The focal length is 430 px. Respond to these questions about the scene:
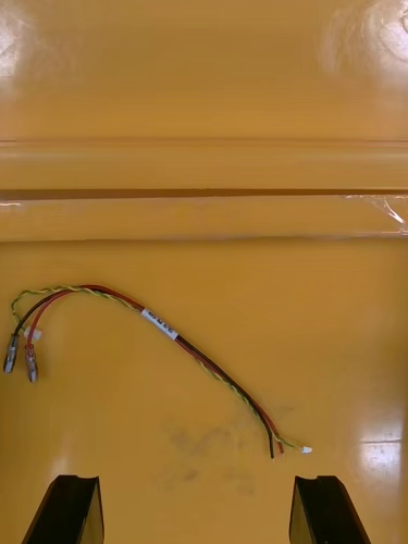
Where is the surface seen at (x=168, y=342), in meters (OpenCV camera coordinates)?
(-0.020, 0.039, 0.237)

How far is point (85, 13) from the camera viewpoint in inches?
7.69

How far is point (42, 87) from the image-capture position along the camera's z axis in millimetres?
203

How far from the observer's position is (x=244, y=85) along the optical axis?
0.206m

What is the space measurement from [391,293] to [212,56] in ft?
0.502

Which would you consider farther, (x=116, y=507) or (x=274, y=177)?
(x=116, y=507)

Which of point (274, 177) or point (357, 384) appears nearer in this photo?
point (274, 177)

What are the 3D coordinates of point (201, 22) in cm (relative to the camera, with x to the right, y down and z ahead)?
(-0.1, -11.5, 19.8)

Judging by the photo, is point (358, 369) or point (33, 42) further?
point (358, 369)

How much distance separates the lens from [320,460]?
26.1cm

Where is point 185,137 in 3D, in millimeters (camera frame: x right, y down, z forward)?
(-9, -65, 211)

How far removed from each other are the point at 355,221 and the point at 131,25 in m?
0.135

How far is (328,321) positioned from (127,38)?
175 mm

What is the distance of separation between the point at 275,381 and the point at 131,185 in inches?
5.78

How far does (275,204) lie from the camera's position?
158mm

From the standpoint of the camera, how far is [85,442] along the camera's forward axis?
25.2cm

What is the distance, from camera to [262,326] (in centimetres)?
23.7

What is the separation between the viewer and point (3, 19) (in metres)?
0.195

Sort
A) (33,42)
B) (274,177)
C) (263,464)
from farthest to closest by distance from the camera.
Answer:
(263,464), (33,42), (274,177)

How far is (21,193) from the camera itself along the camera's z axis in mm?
155

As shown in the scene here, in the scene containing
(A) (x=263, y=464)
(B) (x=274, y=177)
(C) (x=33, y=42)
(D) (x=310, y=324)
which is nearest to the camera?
(B) (x=274, y=177)

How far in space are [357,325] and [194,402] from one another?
0.102m

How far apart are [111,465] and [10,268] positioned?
0.132 m
